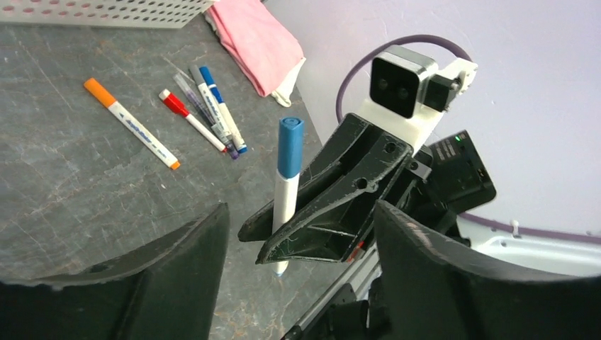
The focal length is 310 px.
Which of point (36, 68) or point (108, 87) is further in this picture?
point (108, 87)

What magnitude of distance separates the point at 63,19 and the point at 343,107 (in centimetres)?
56.8

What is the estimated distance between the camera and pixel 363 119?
237 mm

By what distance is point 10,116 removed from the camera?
9.70 inches

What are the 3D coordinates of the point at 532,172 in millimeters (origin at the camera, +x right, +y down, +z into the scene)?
(449, 3, 598)

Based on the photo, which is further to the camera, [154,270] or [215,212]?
[215,212]

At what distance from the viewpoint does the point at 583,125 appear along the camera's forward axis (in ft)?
1.83

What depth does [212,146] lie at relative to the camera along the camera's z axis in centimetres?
42.7

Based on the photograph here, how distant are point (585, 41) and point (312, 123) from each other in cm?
54.0

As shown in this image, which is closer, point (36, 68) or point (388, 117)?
point (388, 117)

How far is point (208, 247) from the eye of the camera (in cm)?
11.4

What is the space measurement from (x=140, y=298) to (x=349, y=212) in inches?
6.78

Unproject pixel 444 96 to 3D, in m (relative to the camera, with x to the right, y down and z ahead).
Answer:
(0.098, -0.052, 0.213)

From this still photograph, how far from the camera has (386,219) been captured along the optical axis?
125 mm

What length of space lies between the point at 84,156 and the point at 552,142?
74.1 cm

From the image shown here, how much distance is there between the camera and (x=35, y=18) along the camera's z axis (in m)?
0.28

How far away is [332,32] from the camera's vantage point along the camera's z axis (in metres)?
0.76

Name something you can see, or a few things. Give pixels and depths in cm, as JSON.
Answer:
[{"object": "blue-capped pen", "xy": [224, 112], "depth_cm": 45.7}, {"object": "red-capped pen", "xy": [191, 119], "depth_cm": 40.2}, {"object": "orange-capped pen", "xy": [130, 124], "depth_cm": 32.6}]
